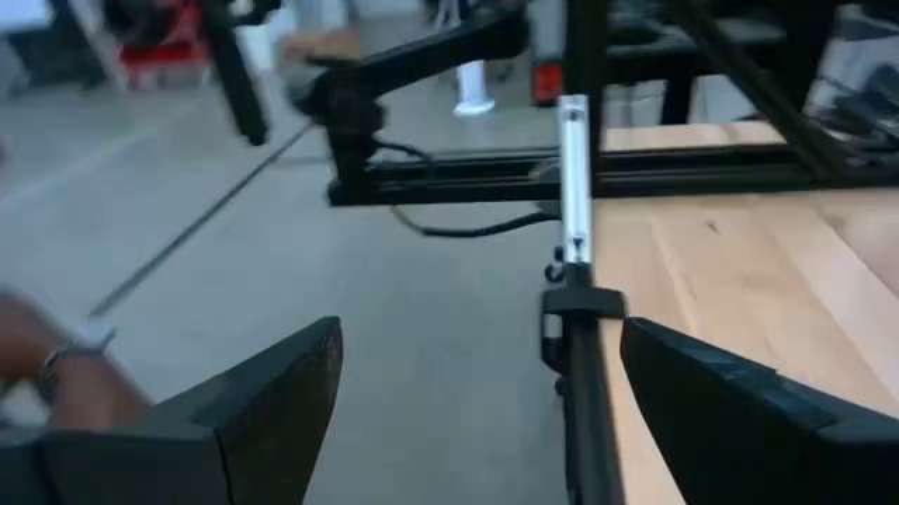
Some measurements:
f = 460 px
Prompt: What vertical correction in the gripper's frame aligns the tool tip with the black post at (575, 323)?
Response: The up/down offset of the black post at (575, 323) from the tool axis, in gripper coordinates, is 10.3 cm down.

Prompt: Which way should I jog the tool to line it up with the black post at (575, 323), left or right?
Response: With the gripper as reference, the black post at (575, 323) sits to the right.

